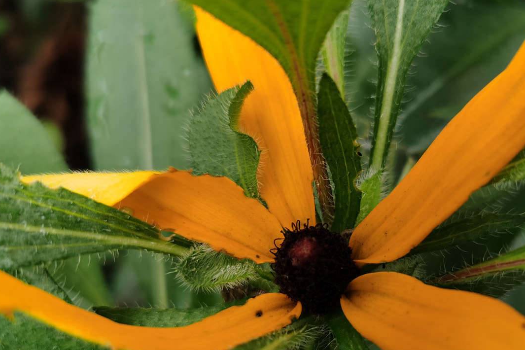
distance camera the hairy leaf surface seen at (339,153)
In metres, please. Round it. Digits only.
0.12

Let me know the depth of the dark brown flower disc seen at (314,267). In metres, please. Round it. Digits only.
0.12

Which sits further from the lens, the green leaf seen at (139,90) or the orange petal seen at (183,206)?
green leaf

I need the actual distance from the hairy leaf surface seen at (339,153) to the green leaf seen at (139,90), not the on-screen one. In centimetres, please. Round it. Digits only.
7

